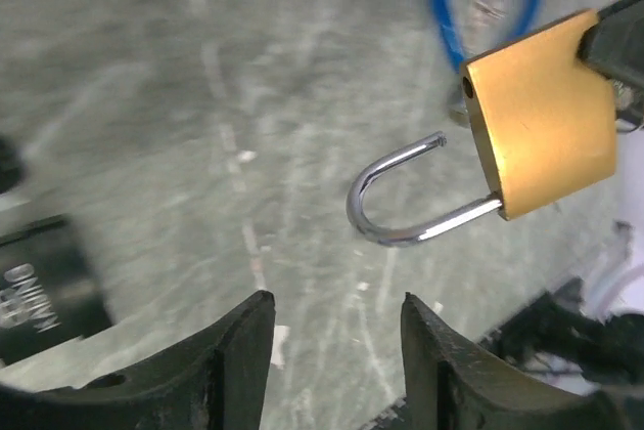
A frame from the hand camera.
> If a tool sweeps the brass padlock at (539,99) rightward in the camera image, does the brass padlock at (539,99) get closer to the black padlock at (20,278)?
no
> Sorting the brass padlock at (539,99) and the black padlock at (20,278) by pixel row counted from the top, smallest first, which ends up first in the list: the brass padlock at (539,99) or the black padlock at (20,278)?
the brass padlock
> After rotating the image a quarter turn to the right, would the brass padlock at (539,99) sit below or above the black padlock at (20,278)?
below
